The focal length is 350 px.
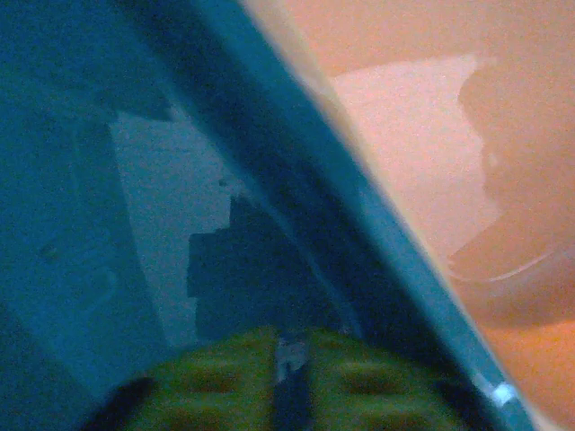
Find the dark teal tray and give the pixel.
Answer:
(90, 135)

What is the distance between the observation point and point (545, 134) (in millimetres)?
122

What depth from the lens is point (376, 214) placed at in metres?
0.05

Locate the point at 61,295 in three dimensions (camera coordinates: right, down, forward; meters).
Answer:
(-0.069, 0.025, 0.106)

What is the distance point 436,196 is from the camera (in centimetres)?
12.3

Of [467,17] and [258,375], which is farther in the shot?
[467,17]

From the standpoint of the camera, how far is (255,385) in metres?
0.06

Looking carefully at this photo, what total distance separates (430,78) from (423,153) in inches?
0.98

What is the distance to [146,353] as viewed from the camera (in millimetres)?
113

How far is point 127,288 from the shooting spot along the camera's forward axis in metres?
0.11

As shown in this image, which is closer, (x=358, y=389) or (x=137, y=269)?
(x=358, y=389)

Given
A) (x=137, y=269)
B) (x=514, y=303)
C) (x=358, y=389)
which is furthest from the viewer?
(x=514, y=303)

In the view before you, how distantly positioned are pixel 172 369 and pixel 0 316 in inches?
2.91

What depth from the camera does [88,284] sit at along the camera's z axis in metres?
0.11

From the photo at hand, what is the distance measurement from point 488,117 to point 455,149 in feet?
0.05

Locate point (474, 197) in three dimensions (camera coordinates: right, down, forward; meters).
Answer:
(0.066, -0.006, 0.123)

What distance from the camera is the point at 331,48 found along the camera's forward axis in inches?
4.48

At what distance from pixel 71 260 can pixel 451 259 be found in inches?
4.98
